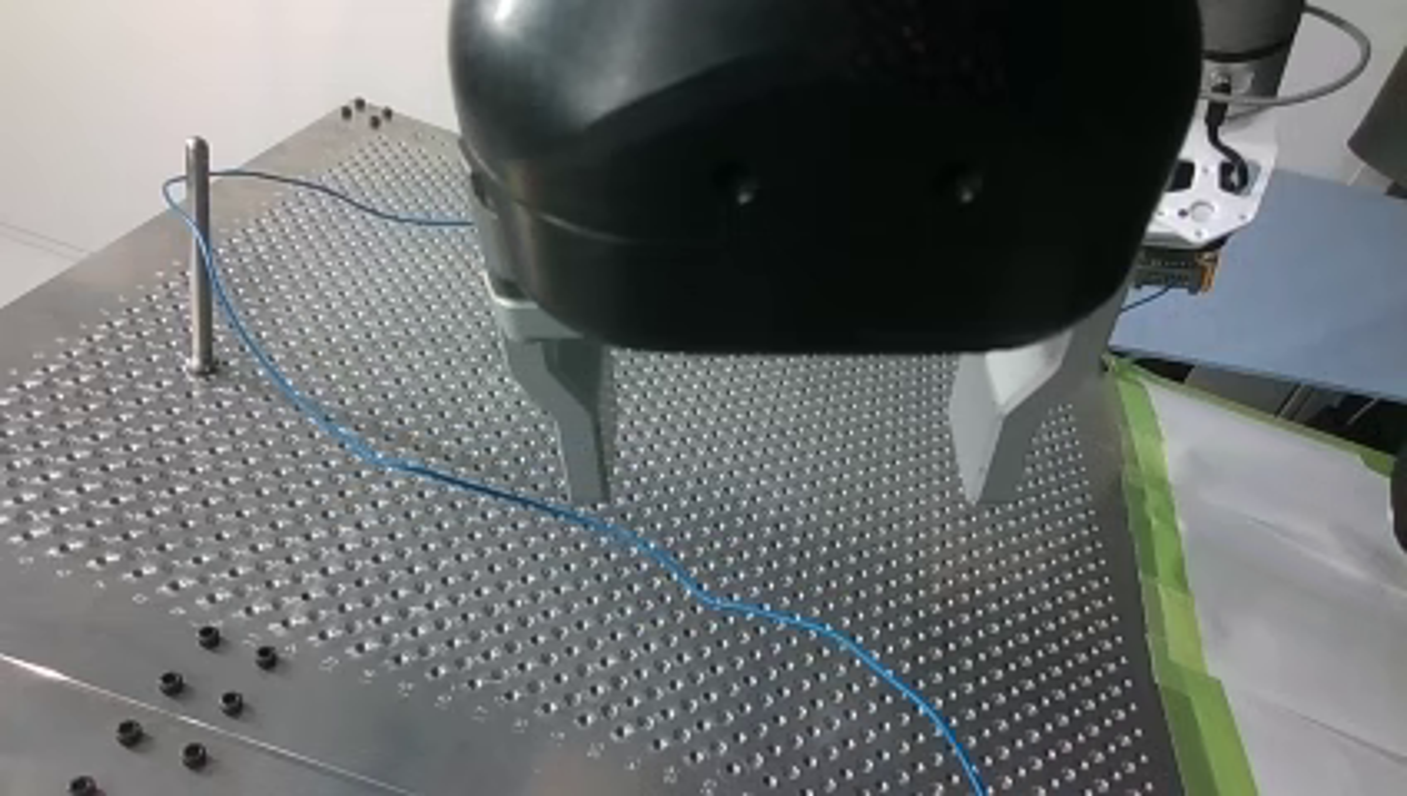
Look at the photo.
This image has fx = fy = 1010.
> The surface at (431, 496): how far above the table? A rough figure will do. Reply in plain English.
Measured up from the table, the surface at (431, 496) is at 0.00 m.
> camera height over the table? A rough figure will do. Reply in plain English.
The camera is 0.43 m above the table.
